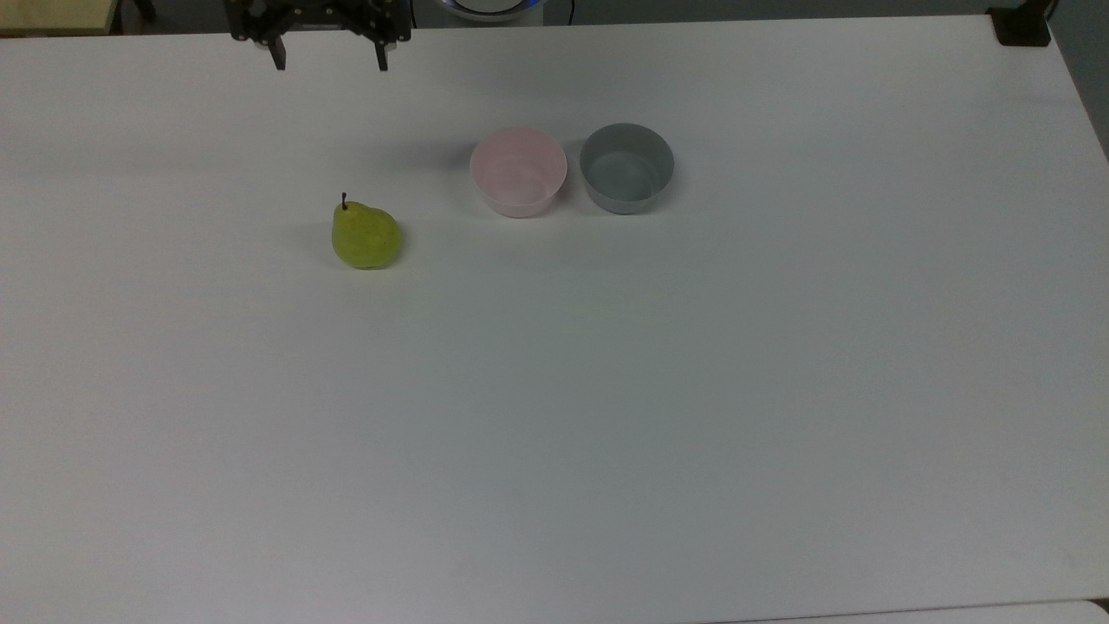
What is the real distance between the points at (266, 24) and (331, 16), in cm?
6.4
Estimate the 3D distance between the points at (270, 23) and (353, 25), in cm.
6.9
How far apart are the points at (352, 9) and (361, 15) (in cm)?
2.1
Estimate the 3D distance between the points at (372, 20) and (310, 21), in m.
0.056
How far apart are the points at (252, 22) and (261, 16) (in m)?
0.010
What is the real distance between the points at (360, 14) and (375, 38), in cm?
2.3
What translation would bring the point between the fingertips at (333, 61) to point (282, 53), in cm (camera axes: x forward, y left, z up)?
-1.6, 4.2, 0.2
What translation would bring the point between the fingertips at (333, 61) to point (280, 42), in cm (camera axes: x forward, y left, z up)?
-2.0, 4.2, 1.0
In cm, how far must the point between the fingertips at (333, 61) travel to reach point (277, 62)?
4.9
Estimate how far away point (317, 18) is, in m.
0.653
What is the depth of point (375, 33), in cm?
67.2
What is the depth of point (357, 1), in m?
0.637
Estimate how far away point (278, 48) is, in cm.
69.3
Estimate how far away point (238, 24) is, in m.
0.654
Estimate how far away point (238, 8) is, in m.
0.636
